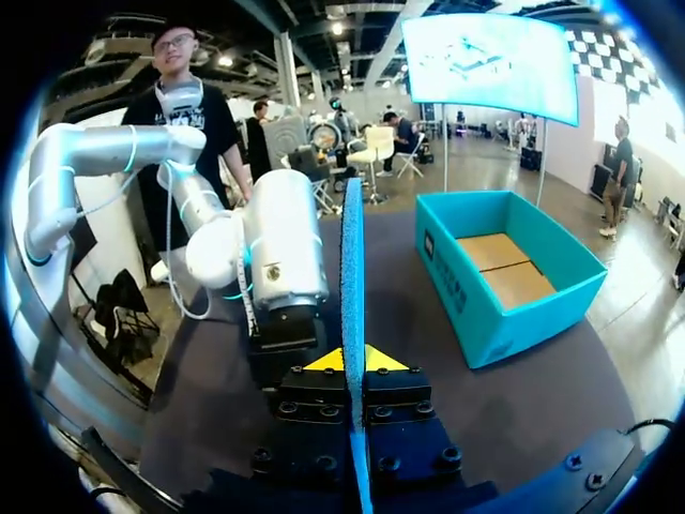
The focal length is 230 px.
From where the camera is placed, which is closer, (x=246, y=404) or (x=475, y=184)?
(x=246, y=404)

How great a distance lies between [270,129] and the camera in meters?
2.475

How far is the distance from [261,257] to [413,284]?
32.9 centimetres

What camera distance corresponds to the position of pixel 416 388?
0.075 m

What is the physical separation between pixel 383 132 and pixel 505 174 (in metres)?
2.896

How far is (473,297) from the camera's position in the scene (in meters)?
0.285

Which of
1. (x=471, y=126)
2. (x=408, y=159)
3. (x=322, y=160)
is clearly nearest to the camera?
(x=322, y=160)

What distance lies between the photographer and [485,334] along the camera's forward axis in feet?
0.834

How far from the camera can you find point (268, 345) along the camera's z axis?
21.3 cm

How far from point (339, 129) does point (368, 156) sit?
79.5 centimetres

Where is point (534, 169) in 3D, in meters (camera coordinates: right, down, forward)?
(4.138, -2.193, 3.727)

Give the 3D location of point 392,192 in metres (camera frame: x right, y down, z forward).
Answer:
(0.491, -1.013, 3.077)

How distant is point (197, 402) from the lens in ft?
0.925

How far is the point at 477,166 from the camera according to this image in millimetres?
3921

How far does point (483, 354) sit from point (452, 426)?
0.373 feet

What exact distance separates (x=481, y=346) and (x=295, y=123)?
307.3cm

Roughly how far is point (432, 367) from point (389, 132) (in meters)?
2.743

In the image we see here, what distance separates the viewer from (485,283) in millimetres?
257

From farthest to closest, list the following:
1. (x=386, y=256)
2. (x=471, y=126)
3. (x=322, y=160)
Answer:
(x=471, y=126), (x=322, y=160), (x=386, y=256)

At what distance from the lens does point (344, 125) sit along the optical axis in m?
2.763

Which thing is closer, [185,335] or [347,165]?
[185,335]

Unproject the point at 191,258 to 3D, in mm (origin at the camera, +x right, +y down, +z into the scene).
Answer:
(-234, -7, 254)
